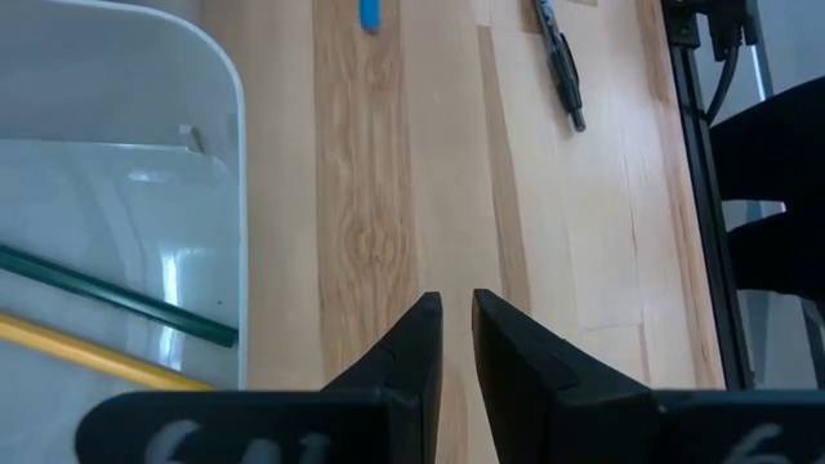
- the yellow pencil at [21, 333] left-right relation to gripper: Left
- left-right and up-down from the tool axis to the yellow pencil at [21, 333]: Left 14.8 cm / down 2.6 cm
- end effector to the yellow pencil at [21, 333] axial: 2.7 cm
